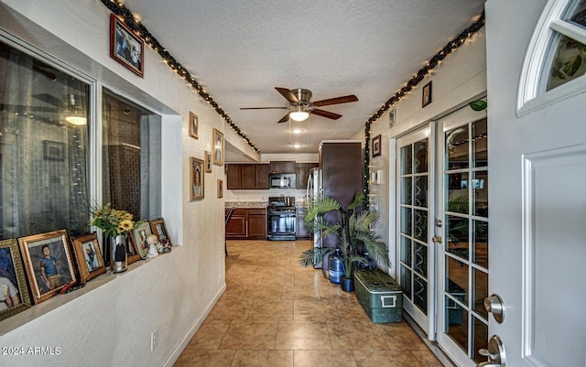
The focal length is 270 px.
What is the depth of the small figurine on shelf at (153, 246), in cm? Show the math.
Edges: (152, 234), (152, 257)
True span ≈ 16.9 cm
Span in pixels = 257 - 234 = 23 px
Depth = focal length × true span / span in pixels = 270 × 16.9 / 23 = 198.4 cm
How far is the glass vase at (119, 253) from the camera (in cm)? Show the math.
Edges: (117, 235), (119, 272)
True span ≈ 21.3 cm
Span in pixels = √((119 - 117)² + (272 - 235)²) = 37 px
Depth = focal length × true span / span in pixels = 270 × 21.3 / 37 = 155.4 cm
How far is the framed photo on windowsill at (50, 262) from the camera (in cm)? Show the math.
Edges: (38, 234), (53, 296)
True span ≈ 28.2 cm
Span in pixels = √((53 - 38)² + (296 - 234)²) = 64 px
Depth = focal length × true span / span in pixels = 270 × 28.2 / 64 = 119.0 cm
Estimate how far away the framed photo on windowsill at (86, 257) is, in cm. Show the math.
Edges: (82, 235), (94, 278)
True span ≈ 23.1 cm
Span in pixels = √((94 - 82)² + (278 - 235)²) = 45 px
Depth = focal length × true span / span in pixels = 270 × 23.1 / 45 = 138.6 cm
